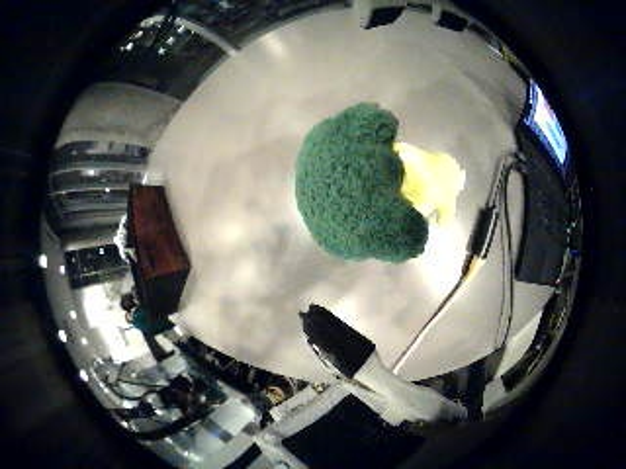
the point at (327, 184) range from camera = 0.097 m
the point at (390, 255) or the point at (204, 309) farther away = the point at (204, 309)
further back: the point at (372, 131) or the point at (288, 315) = the point at (288, 315)
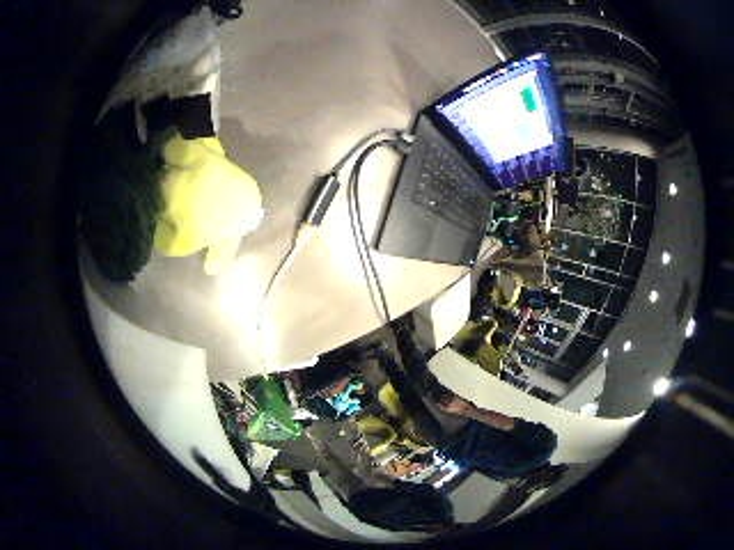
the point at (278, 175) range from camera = 0.169 m
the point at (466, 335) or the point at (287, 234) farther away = the point at (466, 335)
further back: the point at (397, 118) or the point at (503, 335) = the point at (503, 335)
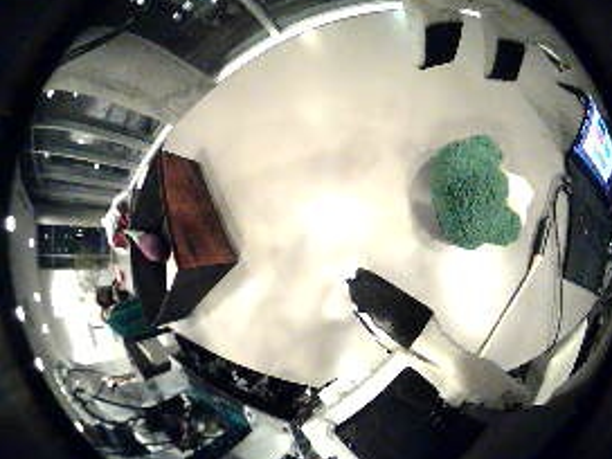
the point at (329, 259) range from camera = 0.271 m
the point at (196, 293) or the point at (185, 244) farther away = the point at (196, 293)
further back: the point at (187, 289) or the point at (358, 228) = the point at (187, 289)
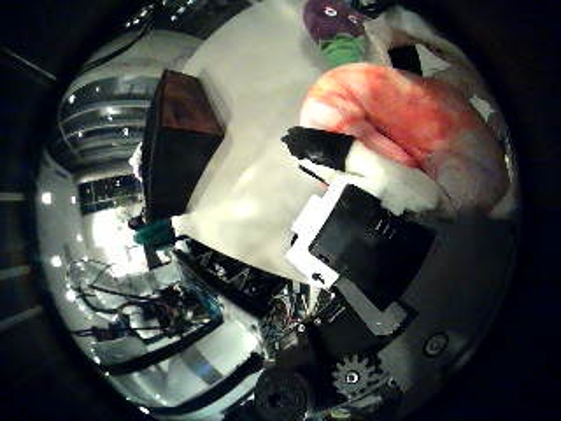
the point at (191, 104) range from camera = 0.212 m
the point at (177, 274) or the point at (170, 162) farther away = the point at (177, 274)
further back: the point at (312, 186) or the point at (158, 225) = the point at (158, 225)
